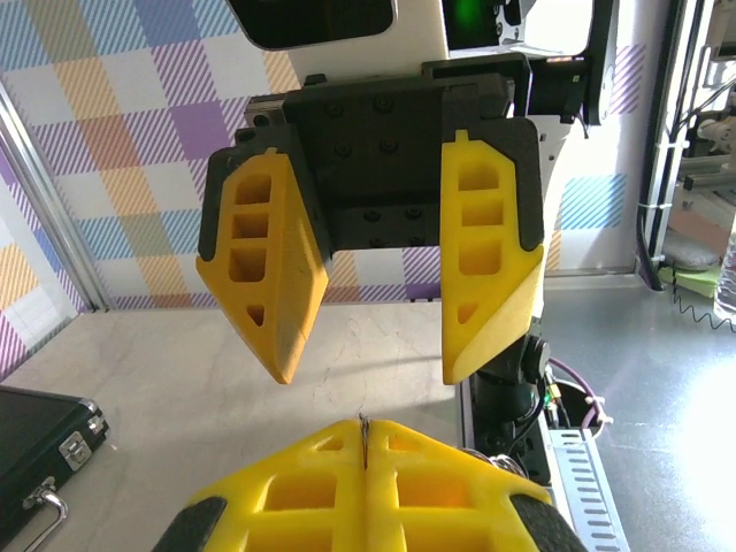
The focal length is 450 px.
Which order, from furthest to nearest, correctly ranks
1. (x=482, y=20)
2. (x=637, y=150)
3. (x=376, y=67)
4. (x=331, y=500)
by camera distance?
1. (x=637, y=150)
2. (x=482, y=20)
3. (x=376, y=67)
4. (x=331, y=500)

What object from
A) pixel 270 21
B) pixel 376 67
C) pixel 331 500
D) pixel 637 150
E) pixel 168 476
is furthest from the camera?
pixel 637 150

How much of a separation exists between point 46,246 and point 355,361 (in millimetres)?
650

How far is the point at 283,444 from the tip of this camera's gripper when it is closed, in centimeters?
47.0

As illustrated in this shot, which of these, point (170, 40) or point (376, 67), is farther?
point (170, 40)

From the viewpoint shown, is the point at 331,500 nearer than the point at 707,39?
Yes

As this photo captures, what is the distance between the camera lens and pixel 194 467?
51.2 centimetres

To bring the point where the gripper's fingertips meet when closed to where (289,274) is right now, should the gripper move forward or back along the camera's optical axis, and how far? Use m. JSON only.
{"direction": "forward", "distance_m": 0.036}

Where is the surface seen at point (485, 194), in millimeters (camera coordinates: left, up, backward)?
(-32, 21, -117)

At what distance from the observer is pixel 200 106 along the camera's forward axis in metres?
0.72

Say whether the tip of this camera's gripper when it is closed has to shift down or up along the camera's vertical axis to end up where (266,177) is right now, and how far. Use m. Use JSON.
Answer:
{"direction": "up", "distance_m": 0.065}

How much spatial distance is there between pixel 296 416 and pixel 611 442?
35.4cm

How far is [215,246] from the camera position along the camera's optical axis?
126mm

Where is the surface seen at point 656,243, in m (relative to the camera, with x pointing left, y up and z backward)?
(-0.451, 0.053, -0.685)

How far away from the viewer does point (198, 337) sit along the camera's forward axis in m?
0.74

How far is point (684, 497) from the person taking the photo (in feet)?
1.33

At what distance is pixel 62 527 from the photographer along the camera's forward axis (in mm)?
467

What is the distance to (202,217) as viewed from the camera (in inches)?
5.14

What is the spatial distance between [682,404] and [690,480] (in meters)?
0.10

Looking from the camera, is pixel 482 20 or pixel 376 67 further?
pixel 482 20

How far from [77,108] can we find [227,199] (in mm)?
805

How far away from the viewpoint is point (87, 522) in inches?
18.39

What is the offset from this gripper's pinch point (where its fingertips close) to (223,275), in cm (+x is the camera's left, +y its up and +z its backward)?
(3.8, 3.6, -3.0)

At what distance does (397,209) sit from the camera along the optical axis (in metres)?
0.17

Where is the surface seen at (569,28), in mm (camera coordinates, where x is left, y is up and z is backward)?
(-184, 220, -394)

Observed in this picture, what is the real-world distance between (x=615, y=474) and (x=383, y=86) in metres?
0.46

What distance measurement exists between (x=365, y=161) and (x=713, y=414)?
0.53 meters
